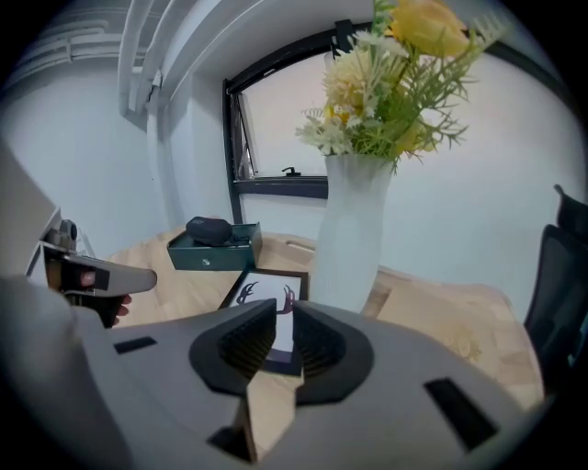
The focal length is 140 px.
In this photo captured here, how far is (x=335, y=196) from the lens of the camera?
5.31 inches

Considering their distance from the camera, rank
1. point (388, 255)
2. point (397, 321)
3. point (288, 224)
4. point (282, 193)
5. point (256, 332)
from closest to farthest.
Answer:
point (256, 332) → point (397, 321) → point (388, 255) → point (282, 193) → point (288, 224)

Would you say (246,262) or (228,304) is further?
(246,262)

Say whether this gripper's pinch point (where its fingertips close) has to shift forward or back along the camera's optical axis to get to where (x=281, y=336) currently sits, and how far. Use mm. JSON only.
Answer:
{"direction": "forward", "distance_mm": 67}

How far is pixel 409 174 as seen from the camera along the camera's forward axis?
0.46 m

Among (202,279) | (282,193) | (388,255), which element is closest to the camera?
(202,279)

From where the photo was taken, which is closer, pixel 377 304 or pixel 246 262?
pixel 377 304

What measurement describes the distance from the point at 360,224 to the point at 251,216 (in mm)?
1094

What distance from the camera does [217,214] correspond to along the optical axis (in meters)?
1.01

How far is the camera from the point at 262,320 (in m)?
0.08

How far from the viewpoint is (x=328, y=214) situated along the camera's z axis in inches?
5.91

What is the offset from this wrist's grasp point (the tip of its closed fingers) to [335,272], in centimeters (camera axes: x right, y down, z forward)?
(6.2, -0.9, 4.8)

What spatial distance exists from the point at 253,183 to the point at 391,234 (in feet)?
2.97

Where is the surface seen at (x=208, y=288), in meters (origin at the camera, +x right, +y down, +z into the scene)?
(-0.179, 0.119, 0.272)

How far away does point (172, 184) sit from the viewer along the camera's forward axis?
3.799 ft

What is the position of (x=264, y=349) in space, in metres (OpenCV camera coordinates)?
(-0.018, 0.081, 0.081)

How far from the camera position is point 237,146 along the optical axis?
929mm

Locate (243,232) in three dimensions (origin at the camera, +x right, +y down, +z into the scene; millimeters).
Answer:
(-131, -7, 385)

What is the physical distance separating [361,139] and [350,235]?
8.8 cm

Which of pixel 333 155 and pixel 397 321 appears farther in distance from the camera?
pixel 397 321

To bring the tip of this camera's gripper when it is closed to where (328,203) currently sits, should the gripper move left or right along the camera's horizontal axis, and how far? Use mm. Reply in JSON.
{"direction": "right", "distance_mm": 51}

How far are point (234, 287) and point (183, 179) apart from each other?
1.22 meters

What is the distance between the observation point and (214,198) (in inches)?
37.83

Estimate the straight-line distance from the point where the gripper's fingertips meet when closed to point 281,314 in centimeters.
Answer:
12.8

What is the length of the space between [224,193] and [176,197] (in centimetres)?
73.8

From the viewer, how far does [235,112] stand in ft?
2.65

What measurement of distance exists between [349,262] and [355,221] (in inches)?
1.81
